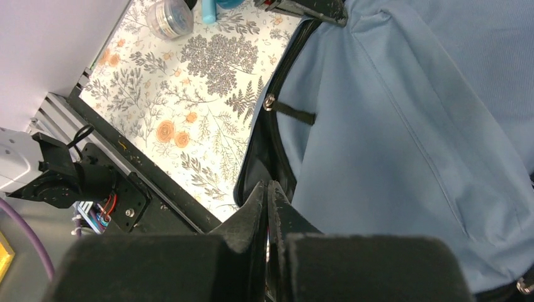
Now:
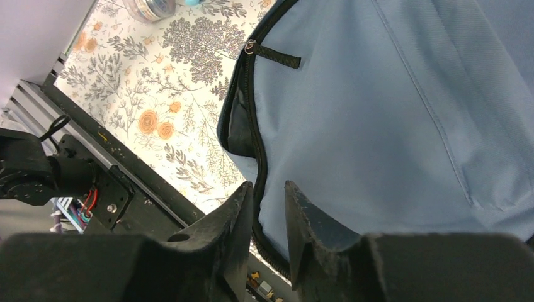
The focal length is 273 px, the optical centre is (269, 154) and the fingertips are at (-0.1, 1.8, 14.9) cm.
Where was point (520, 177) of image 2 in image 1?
[509, 214]
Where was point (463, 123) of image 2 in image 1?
[452, 160]
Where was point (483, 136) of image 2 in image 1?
[472, 173]
